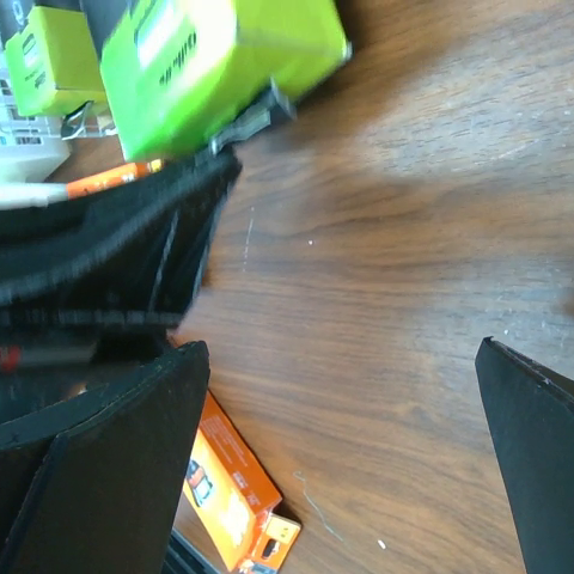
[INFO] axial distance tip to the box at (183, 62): 3.4 in.
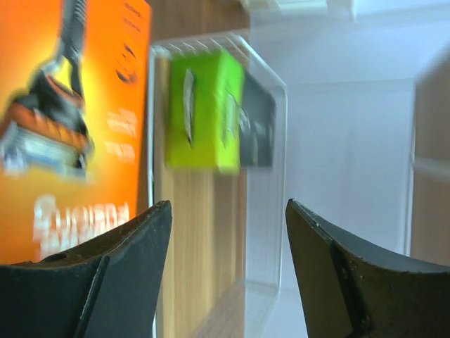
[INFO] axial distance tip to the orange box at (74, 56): 2.5 in.
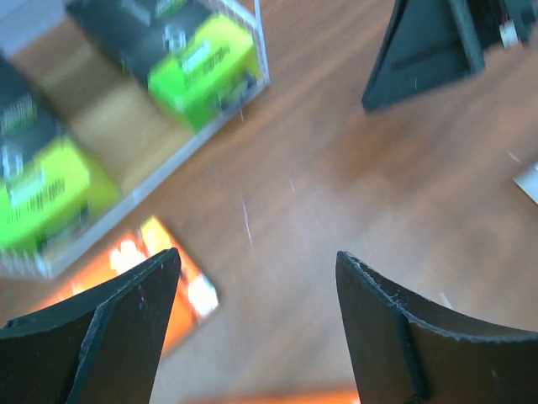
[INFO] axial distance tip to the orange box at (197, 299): 1.9 in.
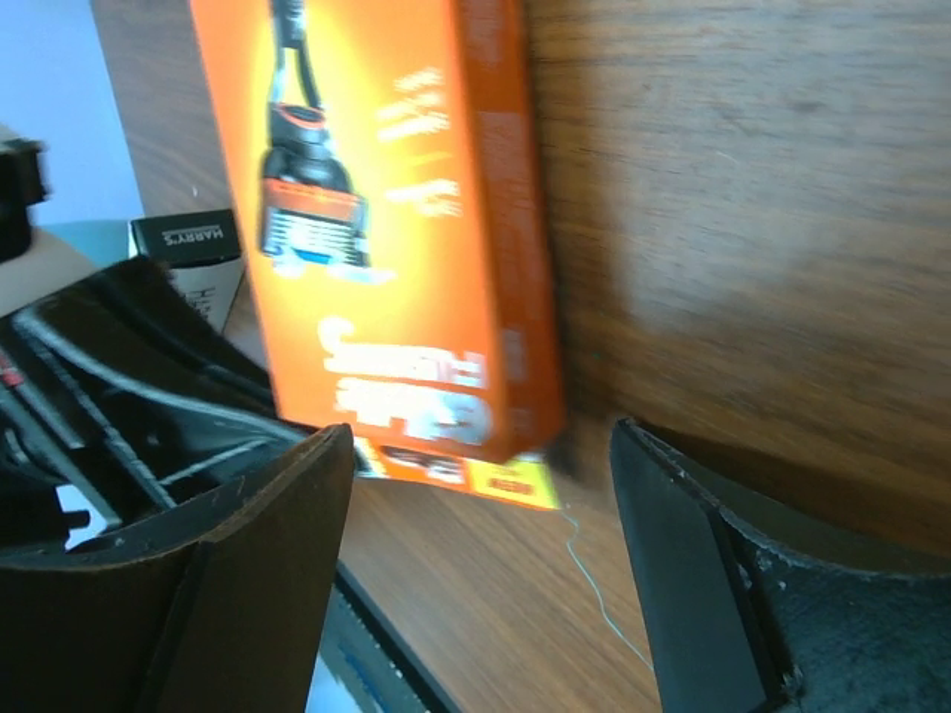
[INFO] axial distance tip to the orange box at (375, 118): 2.0 in.
